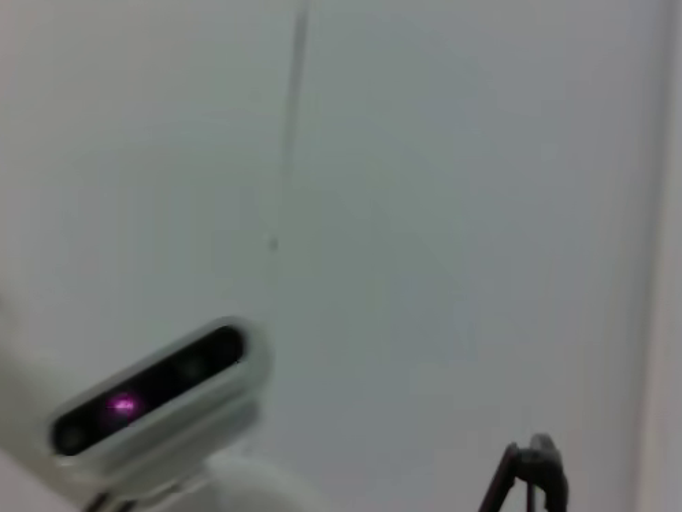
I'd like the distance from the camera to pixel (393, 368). 0.826 meters
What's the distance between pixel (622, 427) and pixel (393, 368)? 0.247 meters
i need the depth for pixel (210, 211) 0.794 meters
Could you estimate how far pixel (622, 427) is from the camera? 0.867 meters
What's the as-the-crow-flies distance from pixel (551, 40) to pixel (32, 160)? 0.508 meters
